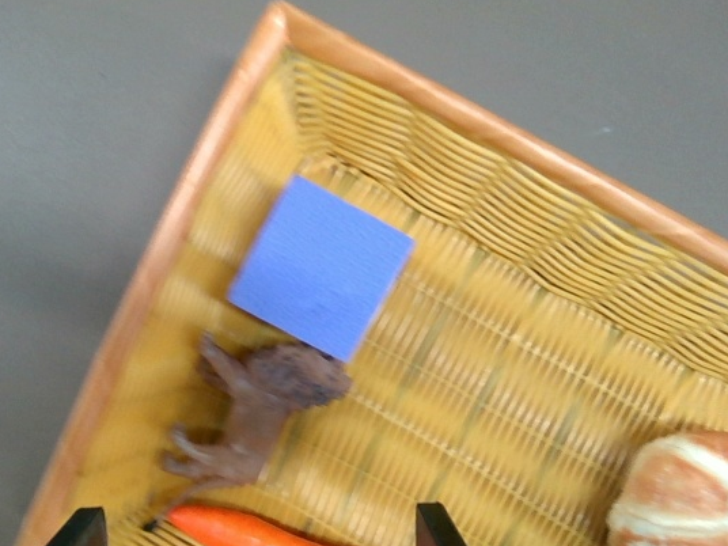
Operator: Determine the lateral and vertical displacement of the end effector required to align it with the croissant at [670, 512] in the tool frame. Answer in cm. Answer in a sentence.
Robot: In gripper coordinates, pointing the fingers straight at the croissant at [670, 512] calls for a shift of 19.2 centimetres to the right and 4.3 centimetres down.
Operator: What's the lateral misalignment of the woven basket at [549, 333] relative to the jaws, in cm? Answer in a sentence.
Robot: I need to move sideways to line up with the woven basket at [549, 333], and the move is 15.0 centimetres to the right.
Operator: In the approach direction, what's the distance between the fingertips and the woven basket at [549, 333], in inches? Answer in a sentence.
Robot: Looking down the gripper's axis, the fingertips are behind the woven basket at [549, 333] by 5.0 inches.
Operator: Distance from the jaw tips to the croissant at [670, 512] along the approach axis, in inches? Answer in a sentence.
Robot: Along the gripper's pointing direction, the croissant at [670, 512] lies ahead of the fingertips by 3.2 inches.
